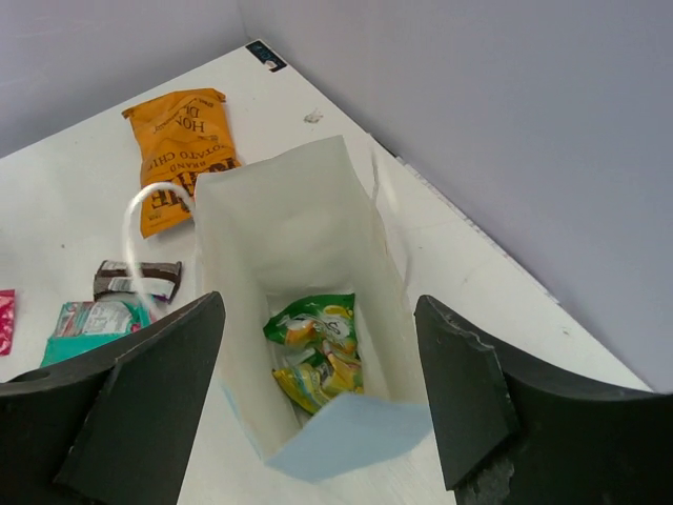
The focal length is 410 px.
How far does the yellow-green pouch at column 314, row 352 sit from the surface at column 217, row 199? Report lengths in mm. Straight line: 213 millimetres.
Which of these is closer to the viewer: the yellow-green pouch at column 314, row 352 or the surface at column 164, row 435? I'd say the surface at column 164, row 435.
What's the straight distance from the surface at column 526, row 380 over to the surface at column 25, row 209? Report lengths in mm. Around 780 millimetres.
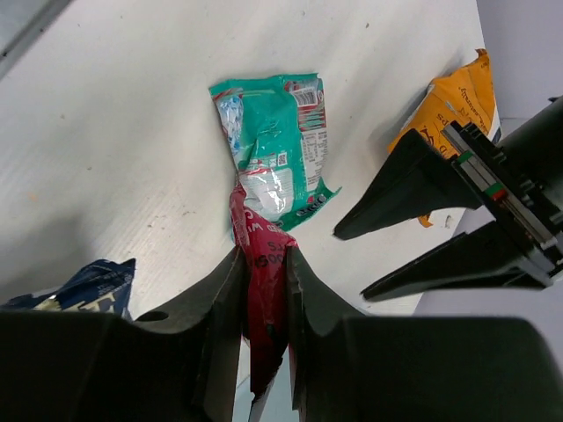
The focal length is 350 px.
How far does the surface at column 545, row 73 sit from the wrapper at column 265, row 273? Report lengths in mm. Straight line: 791 millimetres.
Which of these is closer to the viewer: the surface at column 423, row 200 or the surface at column 447, row 57? I'd say the surface at column 423, row 200.
What's the straight distance from the surface at column 217, row 315 over to the surface at column 541, row 170? Report lengths in mm. Around 176 millimetres.
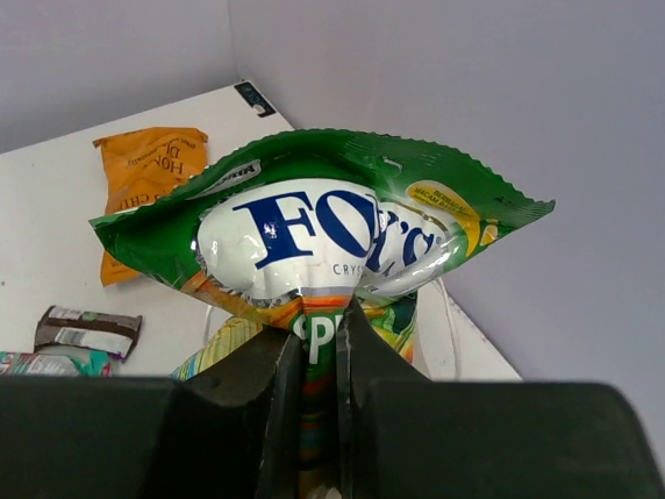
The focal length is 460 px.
How far does the yellow-green pouch at column 322, row 237 sit from the surface at column 312, row 79? Report lengths in mm. Straight line: 659 millimetres.
Which of these is closer to the viewer: the surface at column 164, row 88 or the yellow-green pouch at column 322, row 237? I'd say the yellow-green pouch at column 322, row 237.
What's the straight distance from the surface at column 240, row 80 over to the surface at column 98, row 365? Report lengths in mm. Around 636 millimetres.
